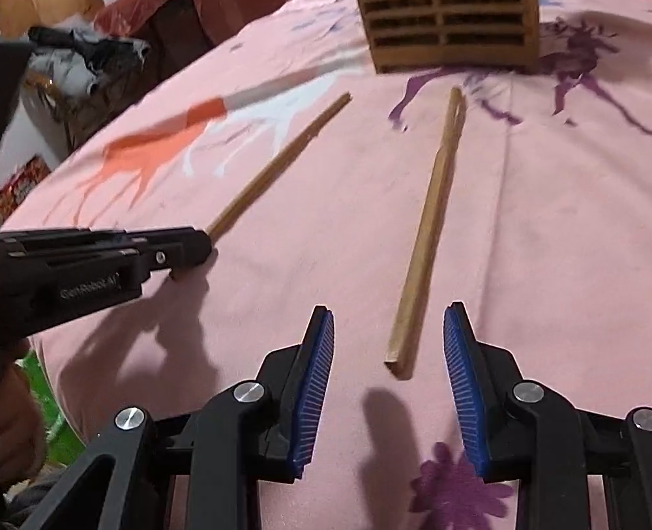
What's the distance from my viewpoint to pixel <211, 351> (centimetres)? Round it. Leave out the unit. 17
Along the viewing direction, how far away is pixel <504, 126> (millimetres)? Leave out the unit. 208
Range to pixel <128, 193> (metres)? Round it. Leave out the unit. 0.31
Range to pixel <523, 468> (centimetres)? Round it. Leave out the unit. 6
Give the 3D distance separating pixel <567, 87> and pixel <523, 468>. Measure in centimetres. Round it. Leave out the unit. 25
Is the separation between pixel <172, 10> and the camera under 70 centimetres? no
